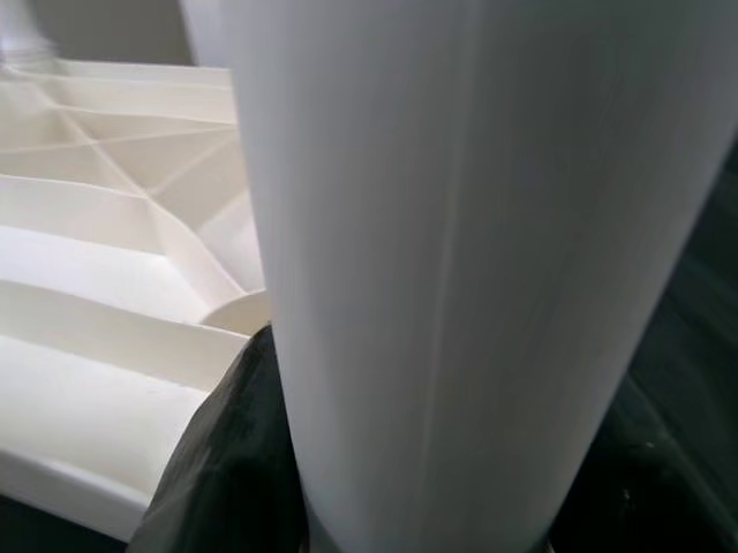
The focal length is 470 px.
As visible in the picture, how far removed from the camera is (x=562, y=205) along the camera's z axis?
0.157 ft

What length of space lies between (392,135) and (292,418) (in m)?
0.038

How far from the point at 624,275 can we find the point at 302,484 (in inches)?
1.90

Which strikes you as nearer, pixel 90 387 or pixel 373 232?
pixel 373 232

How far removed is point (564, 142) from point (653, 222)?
15 mm

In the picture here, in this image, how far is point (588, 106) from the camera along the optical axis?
0.043 m

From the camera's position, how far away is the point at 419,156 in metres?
0.047

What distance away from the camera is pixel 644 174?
0.154ft

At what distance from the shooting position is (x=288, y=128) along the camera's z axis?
0.168 feet

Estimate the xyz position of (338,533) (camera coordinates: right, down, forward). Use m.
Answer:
(-0.004, 0.035, 0.061)

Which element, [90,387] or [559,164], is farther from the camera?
[90,387]

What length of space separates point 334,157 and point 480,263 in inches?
0.77

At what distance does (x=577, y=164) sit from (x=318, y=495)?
51mm

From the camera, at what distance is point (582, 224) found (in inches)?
1.92

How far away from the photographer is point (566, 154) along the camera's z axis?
0.045m

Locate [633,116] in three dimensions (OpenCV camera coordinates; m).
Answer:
(0.025, -0.015, 0.044)

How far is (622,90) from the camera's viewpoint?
0.139 ft

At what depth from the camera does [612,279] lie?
5.3 cm

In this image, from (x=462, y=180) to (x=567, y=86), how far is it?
0.041 ft

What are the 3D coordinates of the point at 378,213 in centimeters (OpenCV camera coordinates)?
(0.1, -0.6, 5.1)
